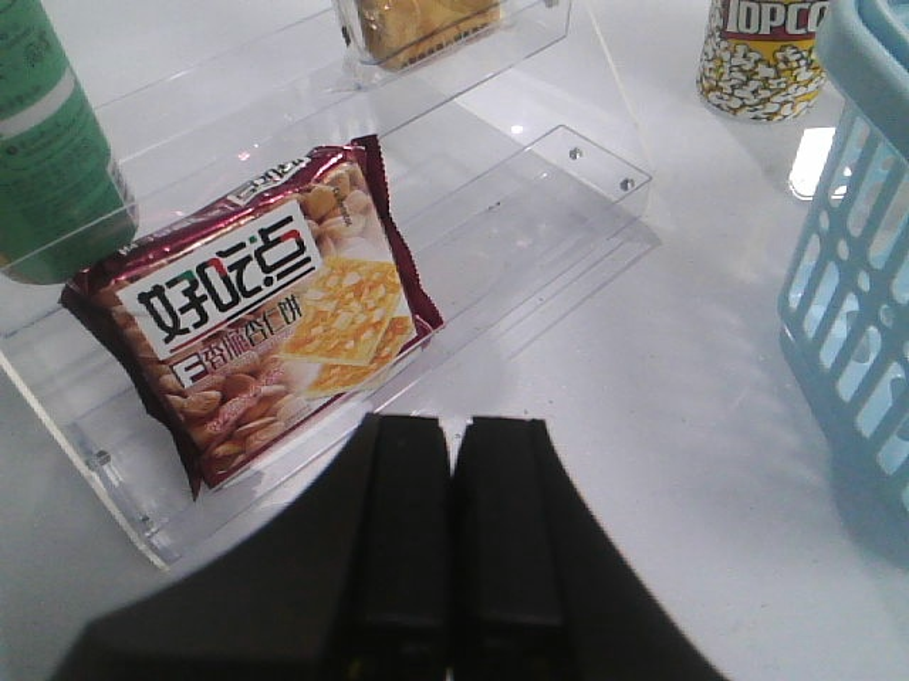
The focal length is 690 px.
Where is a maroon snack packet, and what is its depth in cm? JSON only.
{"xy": [276, 301], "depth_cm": 30.6}
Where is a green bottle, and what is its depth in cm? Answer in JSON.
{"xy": [61, 185], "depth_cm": 27.1}
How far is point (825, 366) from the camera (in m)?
0.347
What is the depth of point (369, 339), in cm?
35.1
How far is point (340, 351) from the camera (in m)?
0.341
